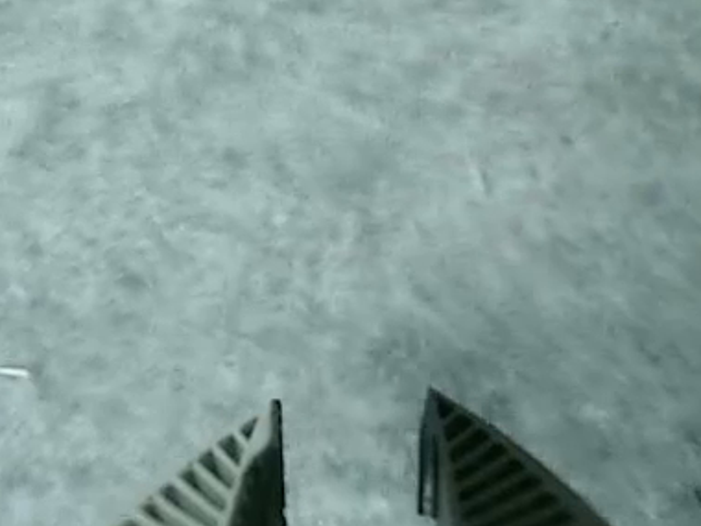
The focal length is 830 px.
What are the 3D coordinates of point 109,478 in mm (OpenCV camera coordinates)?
(-51, 46, 176)

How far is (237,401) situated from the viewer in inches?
6.95

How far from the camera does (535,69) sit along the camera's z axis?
0.183m

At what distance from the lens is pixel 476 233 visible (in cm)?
17.8

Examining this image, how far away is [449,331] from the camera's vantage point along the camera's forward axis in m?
0.175

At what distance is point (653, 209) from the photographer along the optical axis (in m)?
0.175

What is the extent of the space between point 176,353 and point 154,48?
0.069 meters

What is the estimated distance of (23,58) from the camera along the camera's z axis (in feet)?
0.633

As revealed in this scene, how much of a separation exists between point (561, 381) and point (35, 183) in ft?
0.402

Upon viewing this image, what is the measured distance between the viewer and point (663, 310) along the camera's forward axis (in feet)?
0.564

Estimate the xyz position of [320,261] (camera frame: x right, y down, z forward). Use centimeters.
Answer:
(-0.7, 0.0, 18.0)

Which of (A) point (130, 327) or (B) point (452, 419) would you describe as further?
(A) point (130, 327)

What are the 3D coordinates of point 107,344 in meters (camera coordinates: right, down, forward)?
(-0.052, 0.018, 0.181)

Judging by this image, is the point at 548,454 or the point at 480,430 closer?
the point at 480,430

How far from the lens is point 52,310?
0.601 feet

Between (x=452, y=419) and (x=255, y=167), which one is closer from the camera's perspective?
(x=452, y=419)

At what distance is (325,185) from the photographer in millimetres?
182

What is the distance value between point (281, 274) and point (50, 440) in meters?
0.060

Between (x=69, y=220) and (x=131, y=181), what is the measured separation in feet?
0.053

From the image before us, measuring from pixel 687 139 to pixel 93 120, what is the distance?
130 mm

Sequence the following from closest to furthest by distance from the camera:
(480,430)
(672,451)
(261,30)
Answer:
1. (480,430)
2. (672,451)
3. (261,30)

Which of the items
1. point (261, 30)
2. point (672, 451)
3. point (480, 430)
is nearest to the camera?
point (480, 430)

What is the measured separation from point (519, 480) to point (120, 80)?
13.2cm
